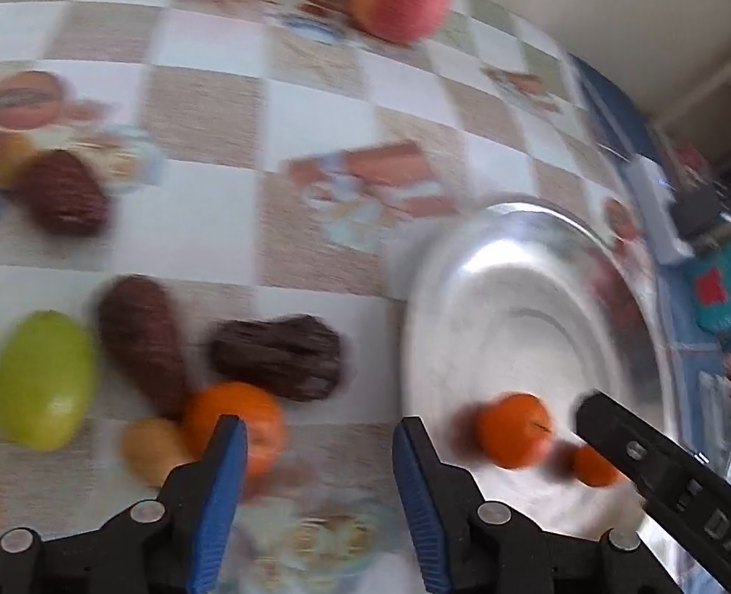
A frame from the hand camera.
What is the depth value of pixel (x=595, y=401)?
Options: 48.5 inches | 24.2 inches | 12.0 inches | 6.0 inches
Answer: 6.0 inches
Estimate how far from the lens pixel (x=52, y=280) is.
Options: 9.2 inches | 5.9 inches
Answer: 5.9 inches
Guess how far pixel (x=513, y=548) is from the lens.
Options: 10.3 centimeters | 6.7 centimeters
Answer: 6.7 centimeters
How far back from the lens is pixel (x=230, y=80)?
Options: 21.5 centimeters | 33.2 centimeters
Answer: 21.5 centimeters
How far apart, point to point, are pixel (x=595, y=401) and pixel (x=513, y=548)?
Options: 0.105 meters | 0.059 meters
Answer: 0.105 meters
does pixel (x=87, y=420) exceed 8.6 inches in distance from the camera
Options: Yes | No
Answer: No
